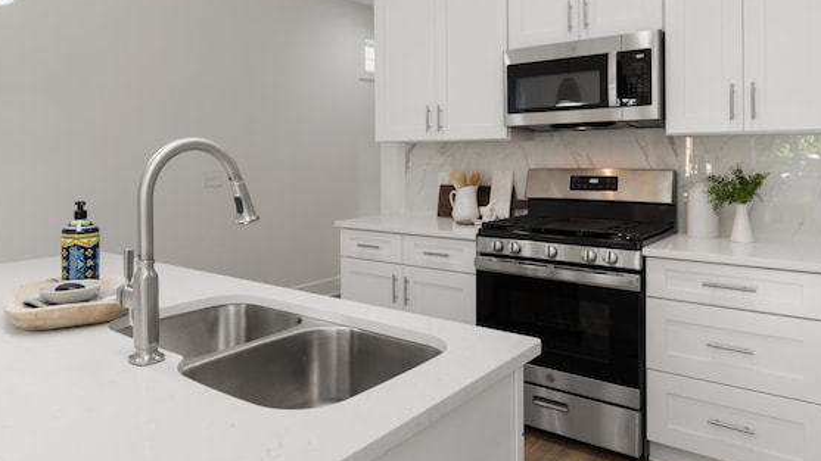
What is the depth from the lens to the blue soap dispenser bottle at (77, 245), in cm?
166.3
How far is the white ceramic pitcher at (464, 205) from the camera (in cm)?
319.7
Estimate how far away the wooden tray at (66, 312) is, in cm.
137.9
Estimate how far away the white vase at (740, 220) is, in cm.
241.2
